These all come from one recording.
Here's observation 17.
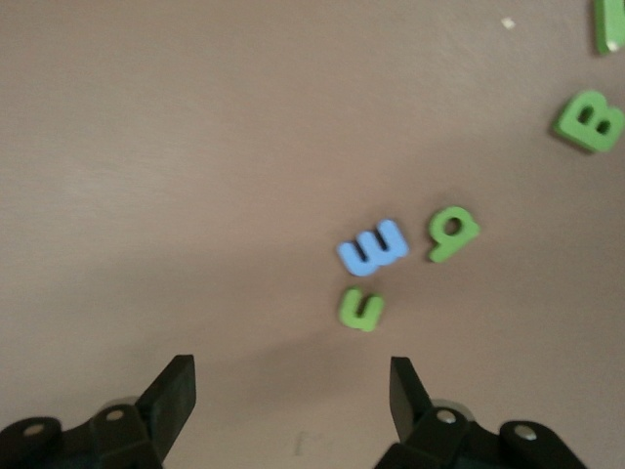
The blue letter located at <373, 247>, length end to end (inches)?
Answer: 1.5
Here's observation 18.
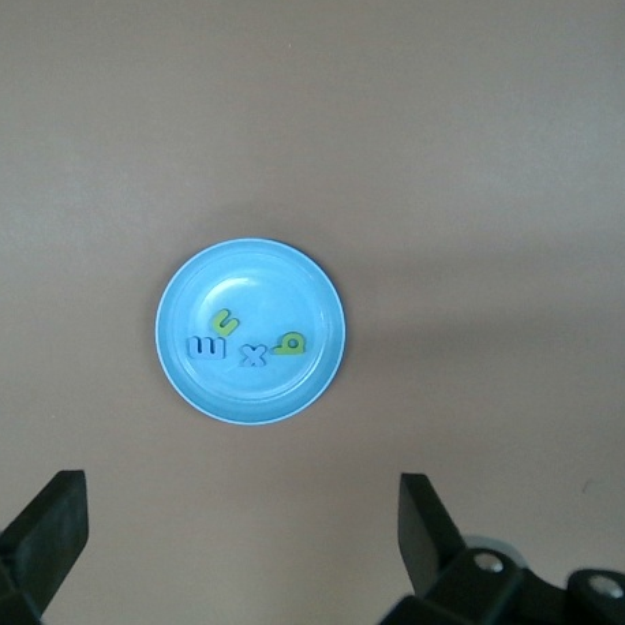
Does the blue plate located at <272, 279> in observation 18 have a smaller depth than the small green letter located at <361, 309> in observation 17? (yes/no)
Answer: no
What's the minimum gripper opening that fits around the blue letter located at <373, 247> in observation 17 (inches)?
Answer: 0.9
